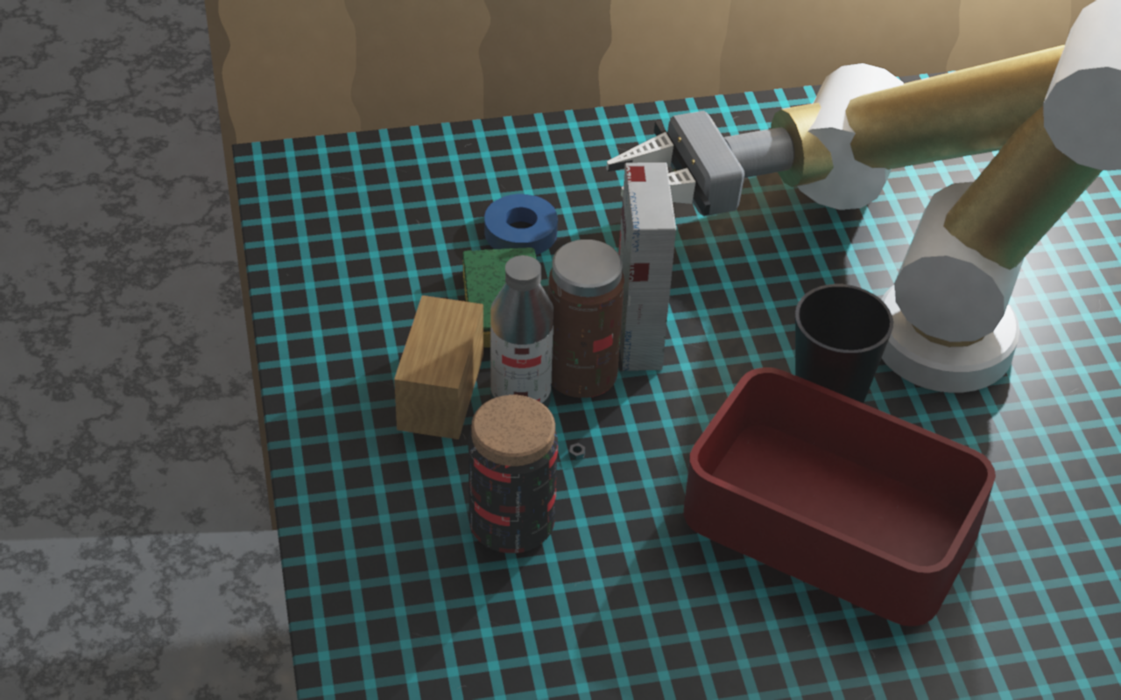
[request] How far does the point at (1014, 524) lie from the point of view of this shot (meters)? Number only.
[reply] 1.61
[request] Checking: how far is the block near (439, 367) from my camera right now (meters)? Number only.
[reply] 1.63
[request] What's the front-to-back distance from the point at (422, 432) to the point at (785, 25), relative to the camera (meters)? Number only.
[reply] 0.47
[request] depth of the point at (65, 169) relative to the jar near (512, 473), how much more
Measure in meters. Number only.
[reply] 1.61
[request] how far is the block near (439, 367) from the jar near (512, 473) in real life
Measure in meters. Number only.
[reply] 0.17
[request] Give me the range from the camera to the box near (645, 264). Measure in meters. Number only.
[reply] 1.63
